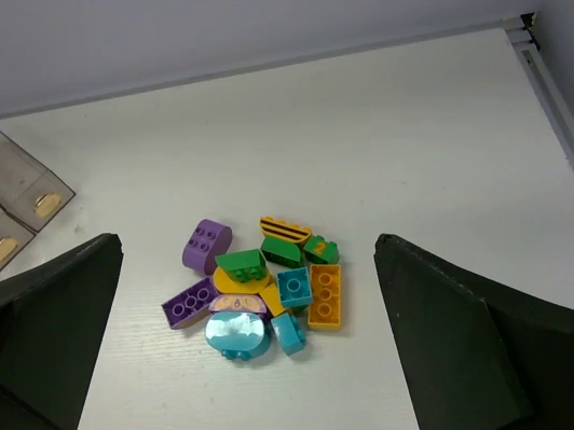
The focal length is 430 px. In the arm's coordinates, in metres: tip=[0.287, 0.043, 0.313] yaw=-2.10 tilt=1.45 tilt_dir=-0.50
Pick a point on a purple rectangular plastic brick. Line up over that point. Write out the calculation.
Purple rectangular plastic brick: pixel (209, 241)
Spot straight below the gripper: (332, 384)
Gap right in the image ≈ -0.119 m
Gap up in the image ≈ 0.148 m
Image right, in the arm's axes = (cos(yaw), sin(yaw)) = (cos(-2.10), sin(-2.10)) = (-0.505, -0.863)
Image up, in the arm's axes = (-sin(yaw), cos(yaw)) = (0.863, -0.505)
Move = gap right × image right + gap up × image up = -0.119 × (-0.505, -0.863) + 0.148 × (0.863, -0.505) = (0.188, 0.028) m
Goal = tip + move = (0.287, 0.043) + (0.188, 0.028) = (0.475, 0.071) m
Distance to move = √(0.188² + 0.028²) = 0.190 m
Lined up before the move (within 0.02 m)? 0.190 ≥ 0.02, so no
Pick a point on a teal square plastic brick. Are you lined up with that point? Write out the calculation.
Teal square plastic brick: pixel (294, 281)
Spot straight below the gripper: (332, 384)
Gap right in the image ≈ -0.025 m
Gap up in the image ≈ 0.088 m
Image right, in the arm's axes = (cos(yaw), sin(yaw)) = (cos(-2.10), sin(-2.10)) = (-0.505, -0.863)
Image up, in the arm's axes = (-sin(yaw), cos(yaw)) = (0.863, -0.505)
Move = gap right × image right + gap up × image up = -0.025 × (-0.505, -0.863) + 0.088 × (0.863, -0.505) = (0.089, -0.023) m
Goal = tip + move = (0.287, 0.043) + (0.089, -0.023) = (0.376, 0.020) m
Distance to move = √(0.089² + (-0.023)²) = 0.092 m
Lined up (within 0.02 m)? 0.092 ≥ 0.02, so no
